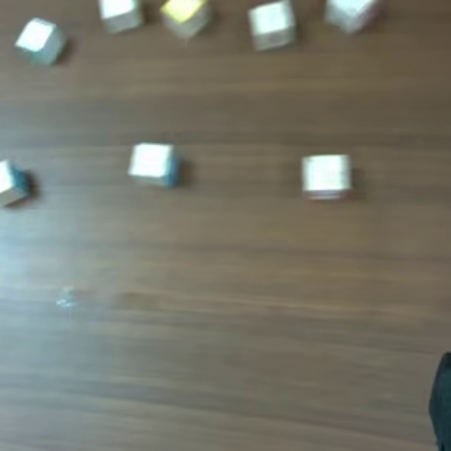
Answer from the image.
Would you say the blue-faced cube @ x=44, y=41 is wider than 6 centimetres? No
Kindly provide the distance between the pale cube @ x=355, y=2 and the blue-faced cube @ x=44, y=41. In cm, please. About 30.2 centimetres
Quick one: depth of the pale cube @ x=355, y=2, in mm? About 476 millimetres
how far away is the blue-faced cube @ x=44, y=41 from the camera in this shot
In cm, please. About 52.8 centimetres
